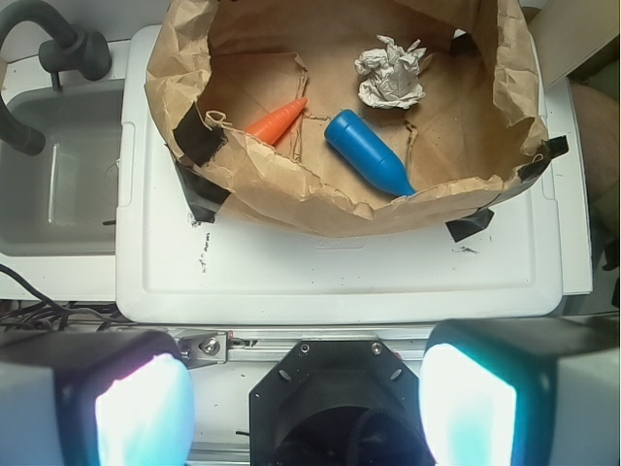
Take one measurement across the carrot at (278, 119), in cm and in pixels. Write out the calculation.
Physical span ≈ 2.1 cm
Edges: (273, 111), (286, 131)
Span in pixels = √((286 − 273)² + (131 − 111)²) = 24 px
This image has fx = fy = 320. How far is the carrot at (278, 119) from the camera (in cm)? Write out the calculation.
Depth = focal length × physical span / span in pixels = 320 × 2.1 / 24 = 28.0 cm
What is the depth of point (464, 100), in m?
0.292
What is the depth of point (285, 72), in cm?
30.0
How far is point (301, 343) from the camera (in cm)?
27.0
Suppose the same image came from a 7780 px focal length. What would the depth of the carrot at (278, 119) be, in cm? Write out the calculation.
Depth = focal length × physical span / span in pixels = 7780 × 2.1 / 24 = 680.8 cm
